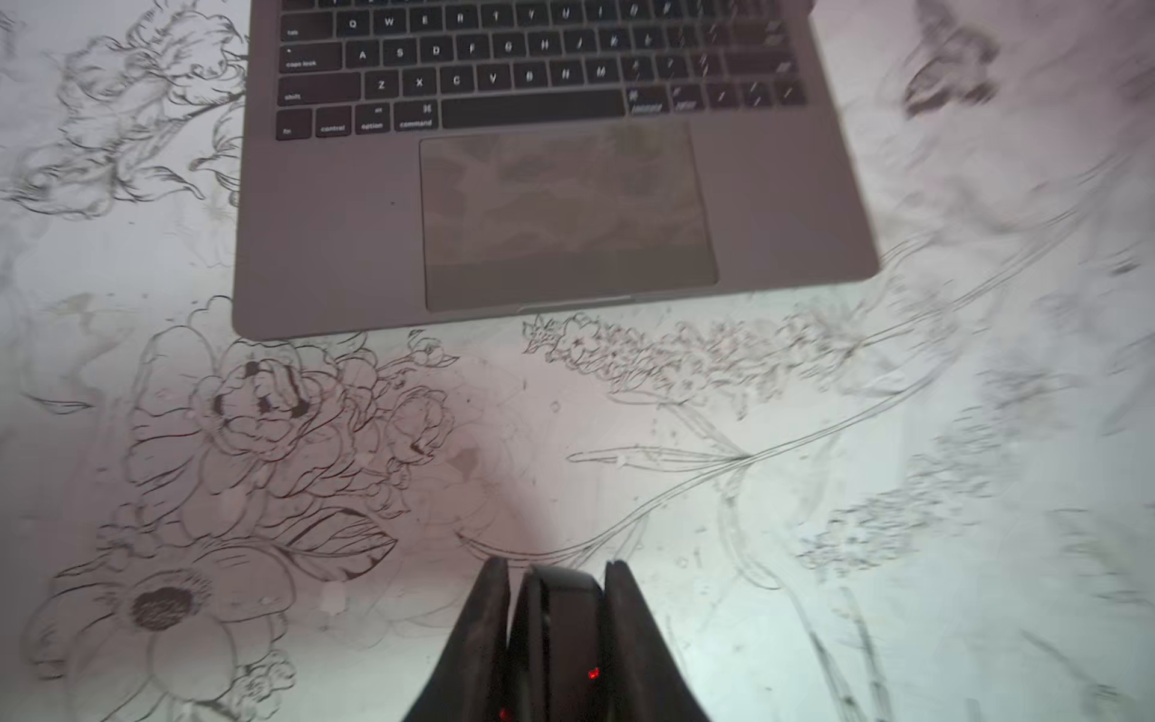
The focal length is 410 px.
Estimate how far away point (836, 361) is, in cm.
19.7
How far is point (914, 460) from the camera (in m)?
0.189
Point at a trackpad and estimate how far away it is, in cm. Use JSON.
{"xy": [559, 216], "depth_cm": 19.6}
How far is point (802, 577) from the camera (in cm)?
17.5
